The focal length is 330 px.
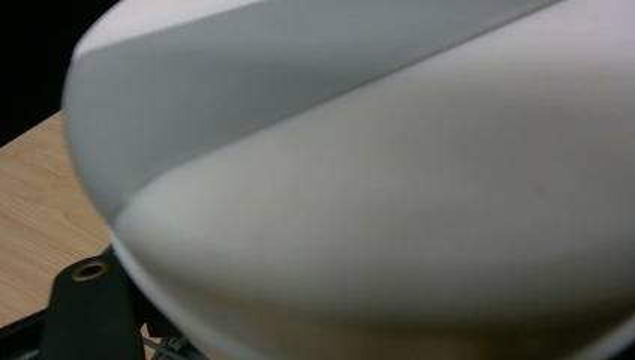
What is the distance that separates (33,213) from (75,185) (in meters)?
0.043

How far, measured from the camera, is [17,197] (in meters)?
0.332

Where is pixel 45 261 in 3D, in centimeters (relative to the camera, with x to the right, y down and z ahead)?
(-22.9, 6.8, 27.3)

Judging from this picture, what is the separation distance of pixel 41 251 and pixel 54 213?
0.045m

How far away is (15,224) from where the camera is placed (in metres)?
0.305

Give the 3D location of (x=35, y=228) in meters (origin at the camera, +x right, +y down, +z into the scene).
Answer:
(-0.261, 0.044, 0.300)

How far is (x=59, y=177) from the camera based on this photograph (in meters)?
0.349

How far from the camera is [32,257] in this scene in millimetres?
277

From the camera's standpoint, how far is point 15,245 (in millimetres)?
288

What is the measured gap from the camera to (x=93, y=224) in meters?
0.299

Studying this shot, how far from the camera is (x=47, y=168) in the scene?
36.1 cm

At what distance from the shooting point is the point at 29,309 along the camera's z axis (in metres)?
0.243

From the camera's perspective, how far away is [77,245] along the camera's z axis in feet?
0.929

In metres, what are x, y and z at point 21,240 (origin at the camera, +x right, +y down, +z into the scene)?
(-0.266, 0.054, 0.291)
